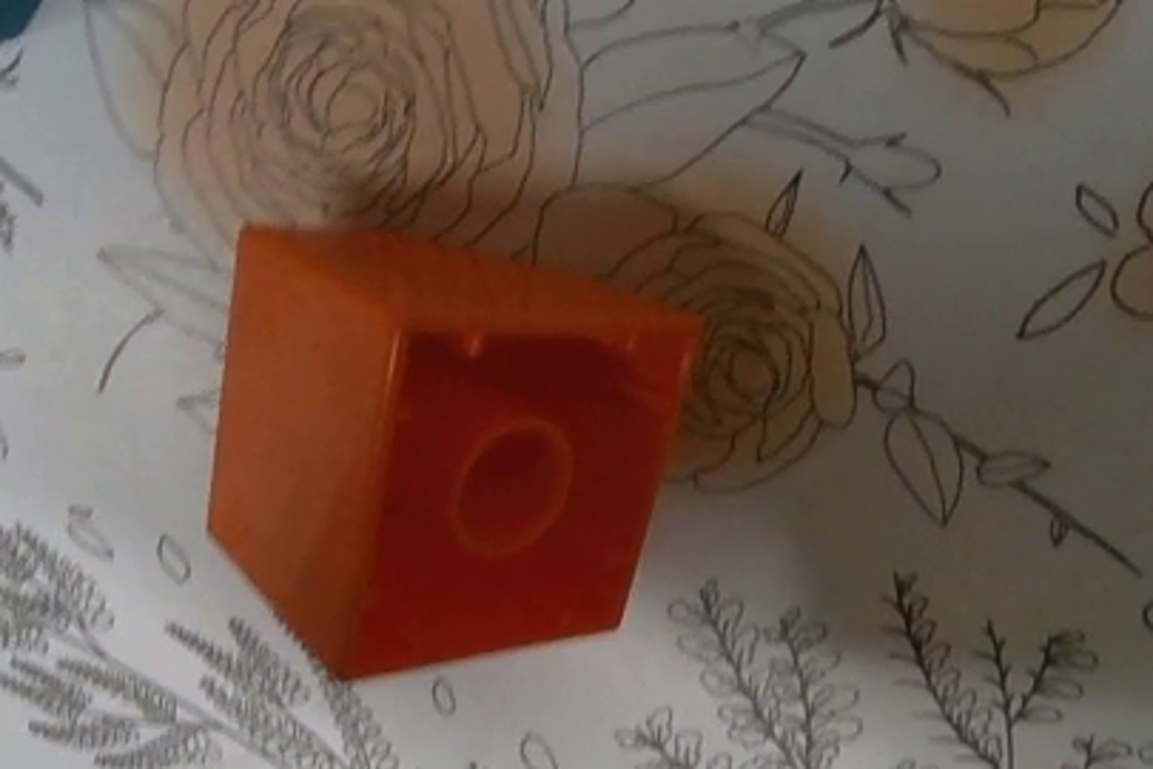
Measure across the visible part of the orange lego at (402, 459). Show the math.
Actual size ≈ 4.1 cm
Opposite edges: (217, 435), (655, 492)
Apparent size = √((655 - 217)² + (492 - 435)²) = 442 px
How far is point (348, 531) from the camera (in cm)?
8.7
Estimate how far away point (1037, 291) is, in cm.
9.9
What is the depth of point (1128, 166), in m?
0.094
